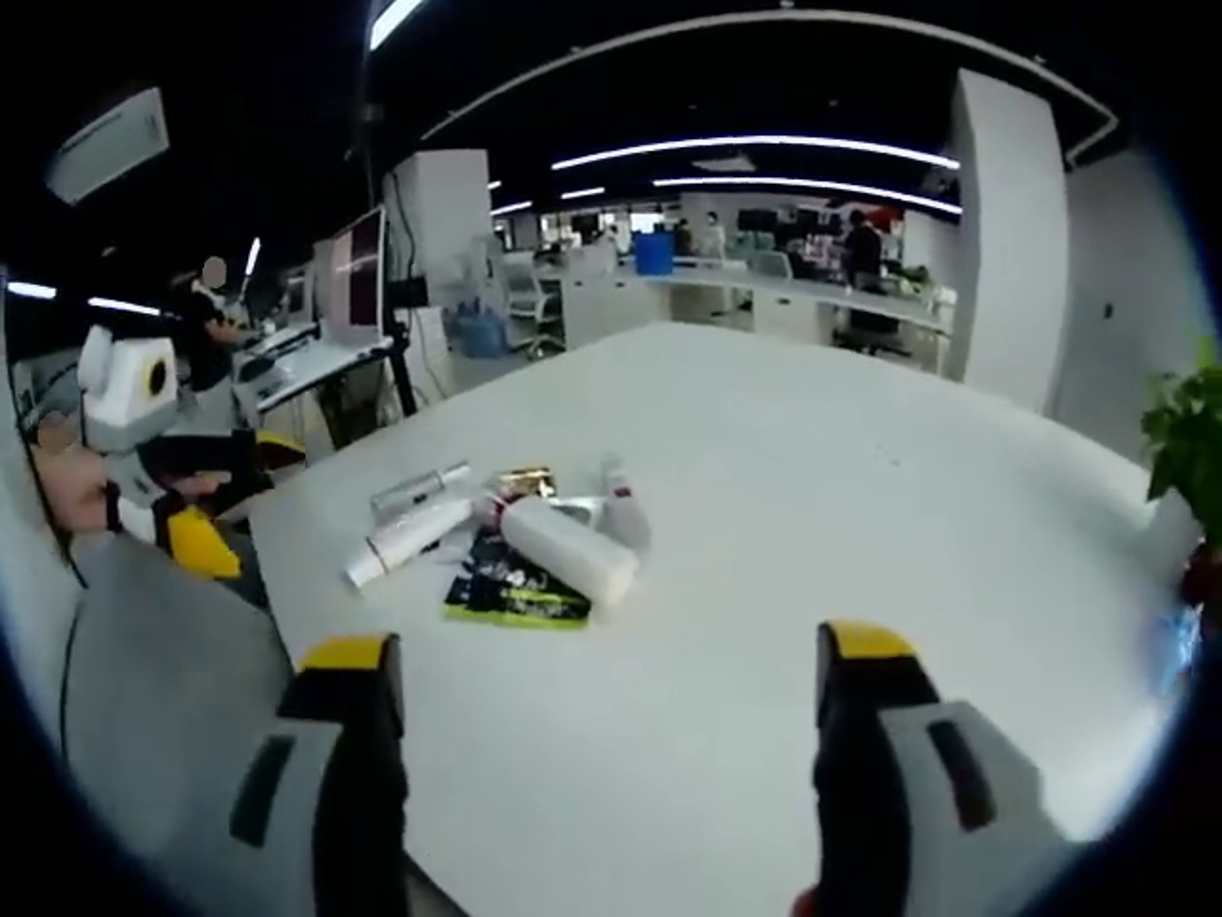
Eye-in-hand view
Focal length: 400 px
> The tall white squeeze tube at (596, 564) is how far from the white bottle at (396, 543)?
18.3 centimetres
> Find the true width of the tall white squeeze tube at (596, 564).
4.4 centimetres
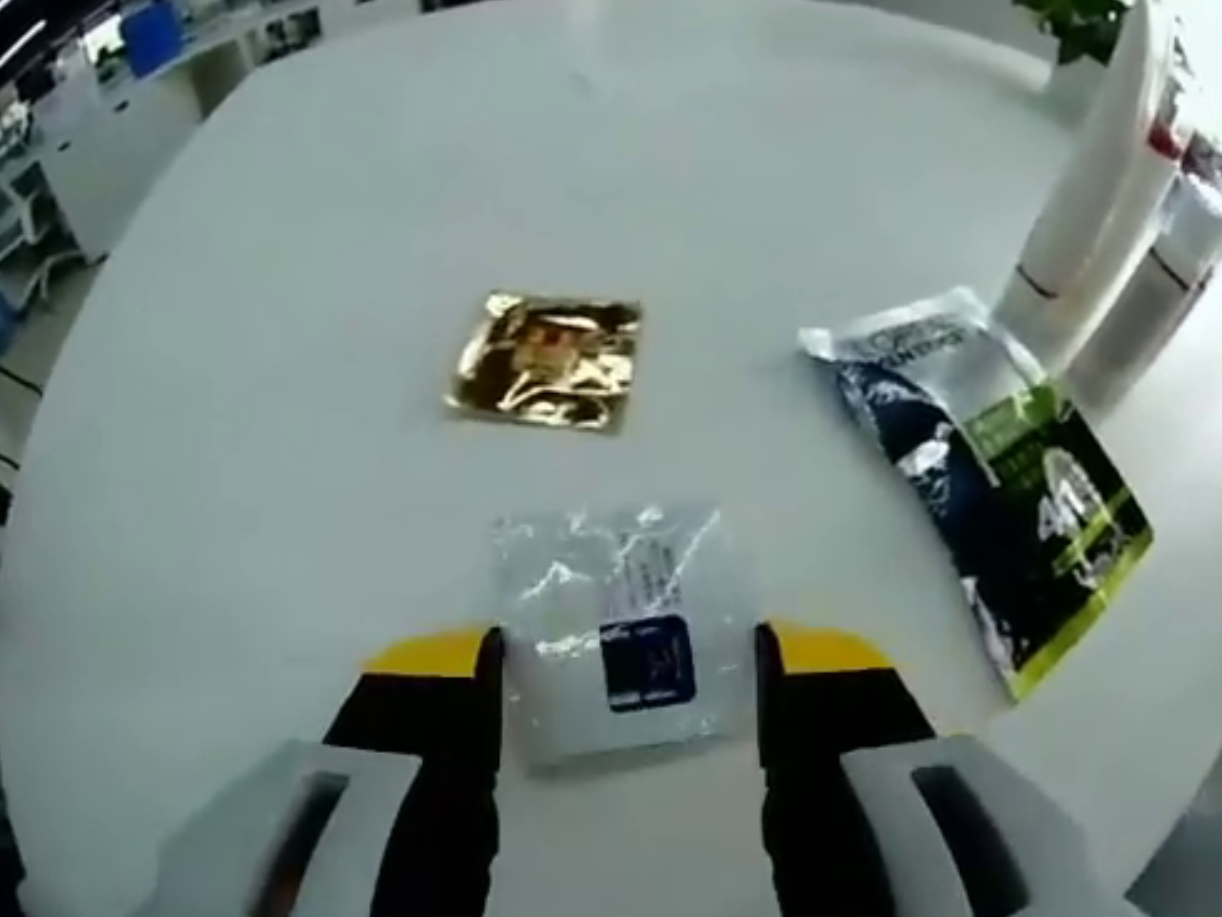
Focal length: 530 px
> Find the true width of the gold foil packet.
6.5 centimetres
